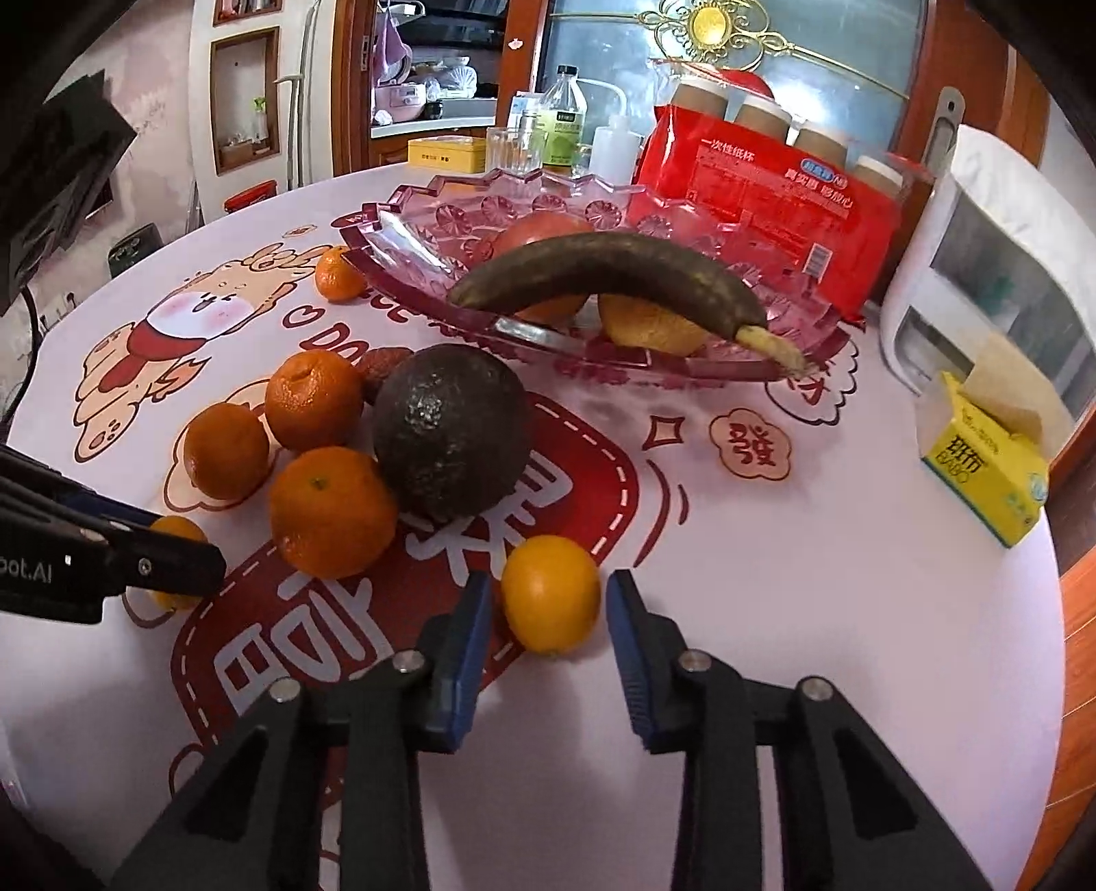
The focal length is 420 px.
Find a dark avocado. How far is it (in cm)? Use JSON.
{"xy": [451, 412], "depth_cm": 12.2}
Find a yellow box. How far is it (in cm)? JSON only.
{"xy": [443, 153], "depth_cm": 51.8}
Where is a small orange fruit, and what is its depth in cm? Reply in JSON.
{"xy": [333, 512], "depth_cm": 11.4}
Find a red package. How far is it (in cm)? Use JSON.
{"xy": [820, 214], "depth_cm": 29.0}
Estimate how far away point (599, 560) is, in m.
0.152
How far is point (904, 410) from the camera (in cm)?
26.4
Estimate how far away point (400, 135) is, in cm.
106.3
